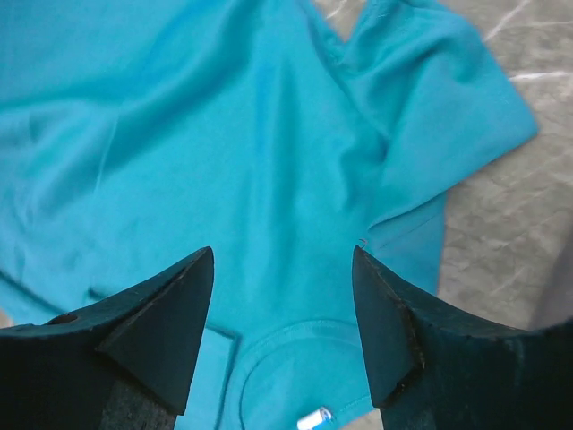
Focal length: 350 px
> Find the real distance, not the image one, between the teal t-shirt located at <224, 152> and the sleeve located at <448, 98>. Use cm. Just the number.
15.8
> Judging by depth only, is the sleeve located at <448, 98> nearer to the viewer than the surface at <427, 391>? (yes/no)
no
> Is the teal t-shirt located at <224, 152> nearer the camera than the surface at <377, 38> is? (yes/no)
no
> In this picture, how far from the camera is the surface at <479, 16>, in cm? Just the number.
21.6
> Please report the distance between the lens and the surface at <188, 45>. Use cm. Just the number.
24.8
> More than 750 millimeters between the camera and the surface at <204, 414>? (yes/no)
no
